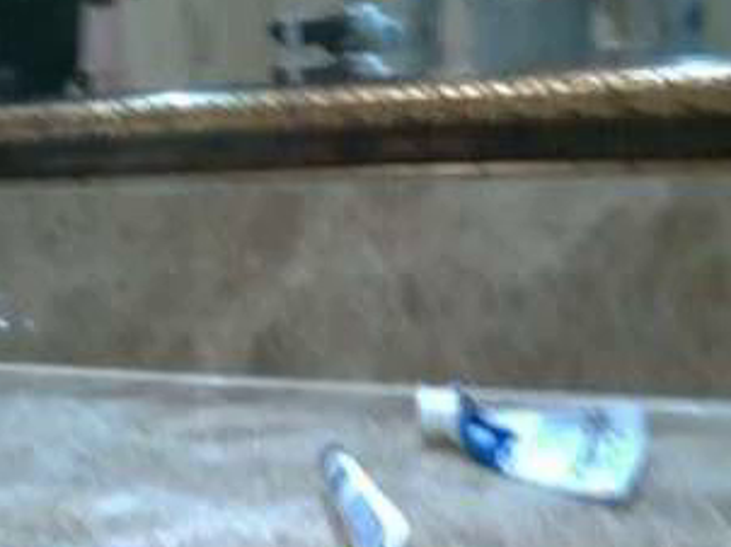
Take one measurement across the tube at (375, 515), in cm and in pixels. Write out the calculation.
Physical span ~ 2.8 cm
Endpoints: (341, 530), (397, 506)
Span in pixels = sqrt((397 - 341)**2 + (530 - 506)**2) = 61 px
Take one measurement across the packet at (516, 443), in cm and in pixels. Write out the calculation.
Physical span ~ 12.5 cm
Endpoints: (425, 435), (645, 455)
Span in pixels = sqrt((645 - 425)**2 + (455 - 435)**2) = 221 px
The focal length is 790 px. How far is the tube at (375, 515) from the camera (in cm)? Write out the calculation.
Depth = focal length * physical span / span in pixels = 790 * 2.8 / 61 = 36.3 cm
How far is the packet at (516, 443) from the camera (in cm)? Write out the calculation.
Depth = focal length * physical span / span in pixels = 790 * 12.5 / 221 = 44.7 cm
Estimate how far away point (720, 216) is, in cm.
47.2
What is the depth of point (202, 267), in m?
0.572
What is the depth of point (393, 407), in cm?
51.5
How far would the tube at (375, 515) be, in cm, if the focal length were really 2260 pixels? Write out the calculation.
Depth = focal length * physical span / span in pixels = 2260 * 2.8 / 61 = 103.7 cm
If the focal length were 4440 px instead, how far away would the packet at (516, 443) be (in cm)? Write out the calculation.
Depth = focal length * physical span / span in pixels = 4440 * 12.5 / 221 = 251.1 cm
